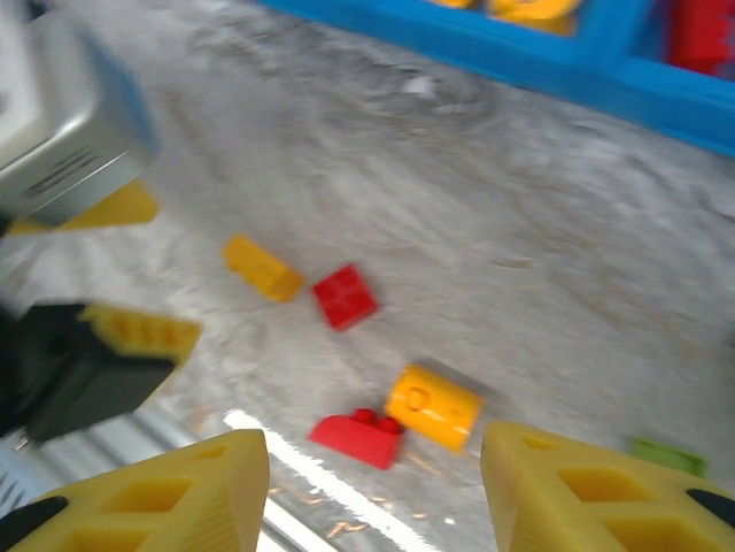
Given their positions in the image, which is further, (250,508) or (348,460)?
(348,460)

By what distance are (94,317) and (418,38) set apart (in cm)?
25.5

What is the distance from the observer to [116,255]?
358 mm

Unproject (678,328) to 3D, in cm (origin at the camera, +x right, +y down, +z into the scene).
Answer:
(16.9, 2.8, 24.3)

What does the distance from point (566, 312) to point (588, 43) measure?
14.5cm

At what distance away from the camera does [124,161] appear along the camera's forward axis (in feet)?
0.387

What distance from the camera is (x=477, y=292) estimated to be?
276 mm

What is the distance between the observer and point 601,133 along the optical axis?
0.282 m

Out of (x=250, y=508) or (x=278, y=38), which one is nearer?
(x=250, y=508)

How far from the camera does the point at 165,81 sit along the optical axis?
1.297 ft

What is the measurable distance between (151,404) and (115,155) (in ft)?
0.821

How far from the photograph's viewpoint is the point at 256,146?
1.146 feet

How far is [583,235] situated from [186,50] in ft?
1.203

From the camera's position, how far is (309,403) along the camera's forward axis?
0.285 metres

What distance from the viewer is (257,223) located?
1.084 feet

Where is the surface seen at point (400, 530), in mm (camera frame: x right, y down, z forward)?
(18, 144, 252)

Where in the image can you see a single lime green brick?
(666,457)

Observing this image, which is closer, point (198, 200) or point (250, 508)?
point (250, 508)
